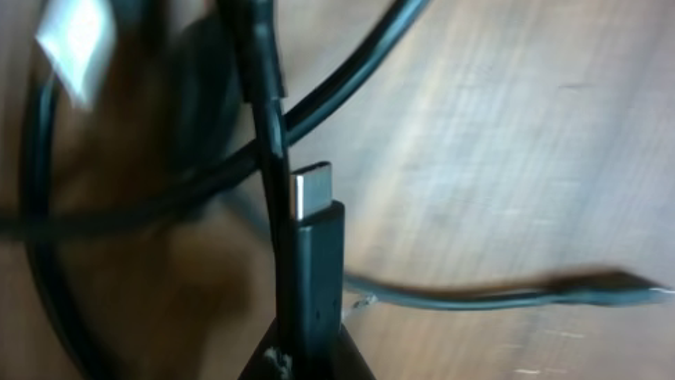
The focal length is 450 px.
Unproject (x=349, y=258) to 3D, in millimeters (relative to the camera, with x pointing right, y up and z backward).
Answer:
(3, -17, -115)

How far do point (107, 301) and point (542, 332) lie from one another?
129 mm

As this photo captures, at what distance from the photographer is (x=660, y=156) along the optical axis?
5.61 inches

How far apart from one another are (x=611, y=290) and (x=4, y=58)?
0.177 m

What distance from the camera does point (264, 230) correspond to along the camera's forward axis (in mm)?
102

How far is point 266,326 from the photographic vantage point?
0.367 ft

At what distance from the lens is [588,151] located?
13.2cm

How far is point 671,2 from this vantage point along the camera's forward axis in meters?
0.126

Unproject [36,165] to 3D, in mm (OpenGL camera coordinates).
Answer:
(-58, 5, -83)

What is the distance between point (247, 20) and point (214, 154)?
2.9 cm

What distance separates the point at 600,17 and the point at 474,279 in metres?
0.078

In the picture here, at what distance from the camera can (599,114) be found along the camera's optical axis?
129 millimetres

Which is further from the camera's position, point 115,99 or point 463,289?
point 463,289

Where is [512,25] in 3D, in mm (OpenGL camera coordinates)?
(42, 40, -111)

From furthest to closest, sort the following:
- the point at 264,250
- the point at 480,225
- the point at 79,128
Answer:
the point at 480,225 → the point at 264,250 → the point at 79,128

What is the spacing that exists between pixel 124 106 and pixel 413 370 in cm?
10.6

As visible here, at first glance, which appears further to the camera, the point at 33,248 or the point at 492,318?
the point at 492,318

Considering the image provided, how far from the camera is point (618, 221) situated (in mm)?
145

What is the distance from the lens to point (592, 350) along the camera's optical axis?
0.160m

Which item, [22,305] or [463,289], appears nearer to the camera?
[22,305]

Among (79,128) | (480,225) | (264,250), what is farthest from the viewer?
(480,225)

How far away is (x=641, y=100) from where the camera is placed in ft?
0.435

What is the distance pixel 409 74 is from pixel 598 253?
0.090 meters
